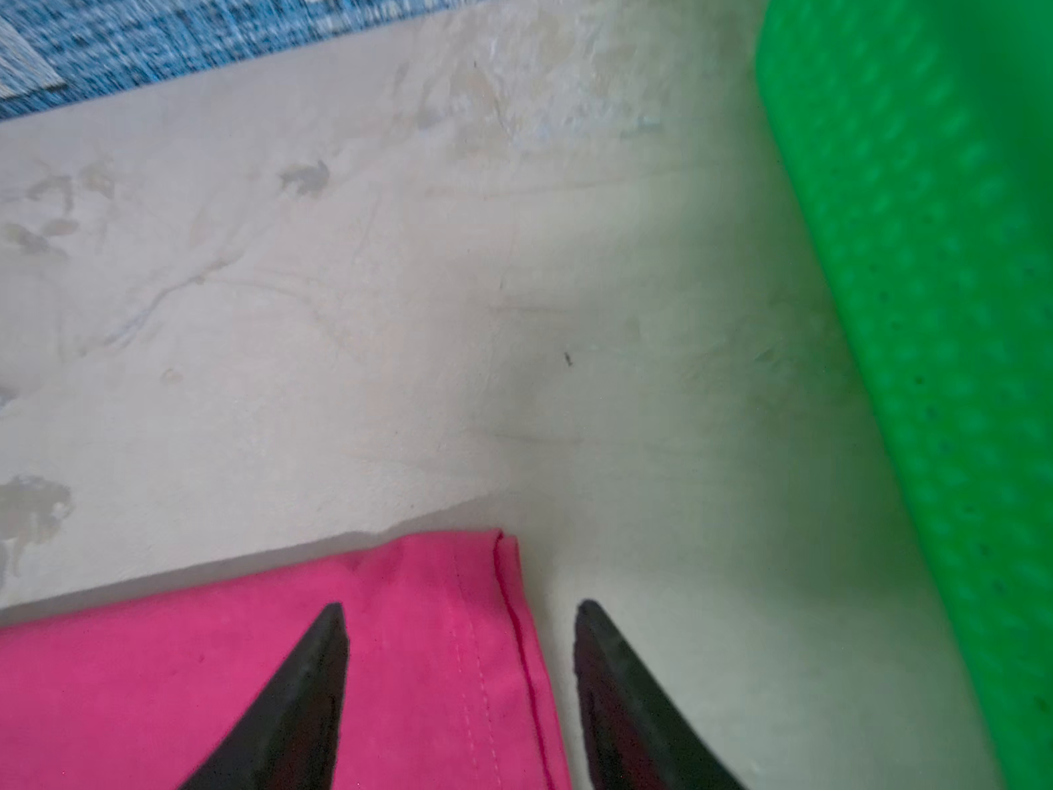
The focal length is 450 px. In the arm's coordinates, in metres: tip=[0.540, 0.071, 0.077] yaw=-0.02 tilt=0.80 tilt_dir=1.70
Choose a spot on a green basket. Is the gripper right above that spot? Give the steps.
Green basket: at (937, 98)
Going straight down, the gripper lands at: (480, 609)
Gap right in the image ≈ 0.098 m
Gap up in the image ≈ 0.093 m
Image right, in the arm's axes = (cos(yaw), sin(yaw)) = (cos(-0.02), sin(-0.02)) = (1.000, -0.020)
Image up, in the arm's axes = (-sin(yaw), cos(yaw)) = (0.020, 1.000)
Move = gap right · image right + gap up · image up = 0.098 · (1.000, -0.020) + 0.093 · (0.020, 1.000) = (0.100, 0.091) m
Goal = tip + move = (0.540, 0.071) + (0.100, 0.091) = (0.640, 0.162) m
Distance to move = √(0.100² + 0.091²) = 0.135 m
Lined up (within 0.02 m)? 0.135 ≥ 0.02, so no
